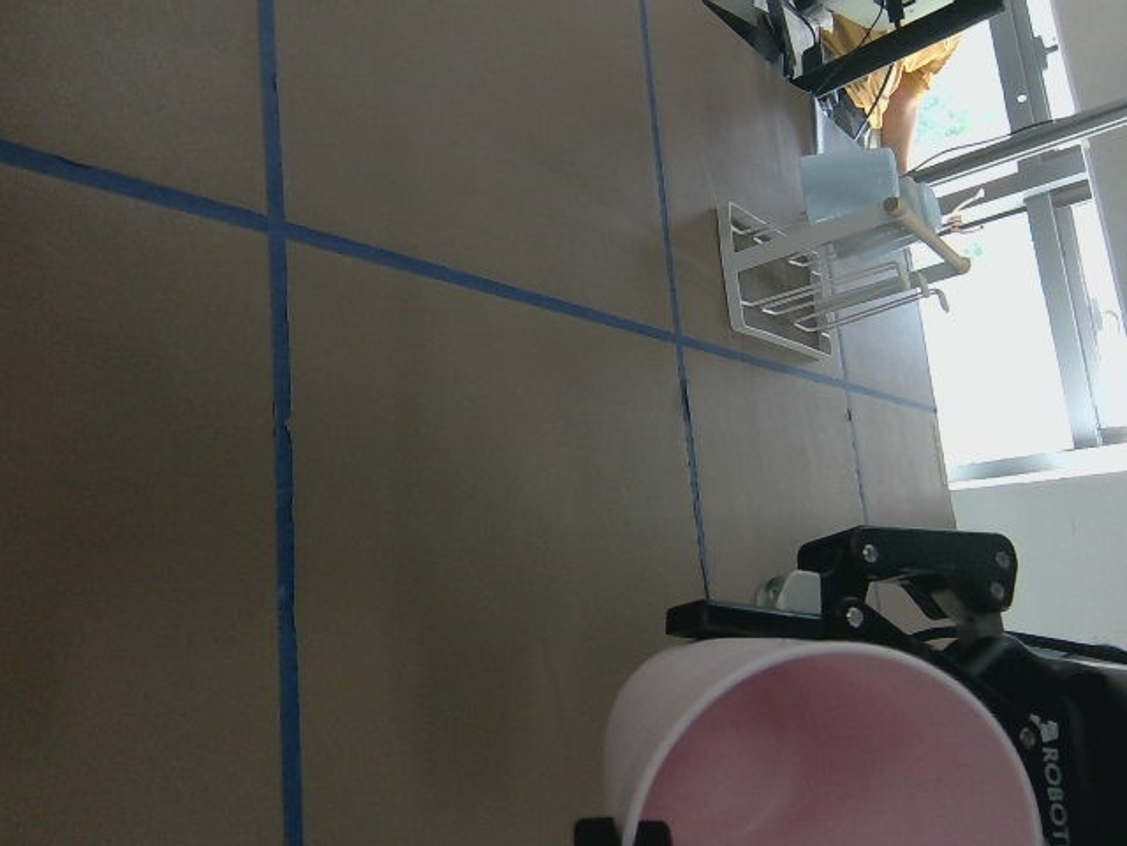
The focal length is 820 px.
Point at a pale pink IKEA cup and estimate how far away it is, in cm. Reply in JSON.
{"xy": [745, 741], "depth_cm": 23.5}
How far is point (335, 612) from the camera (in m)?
0.411
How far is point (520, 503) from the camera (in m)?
0.532
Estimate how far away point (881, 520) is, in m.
1.048
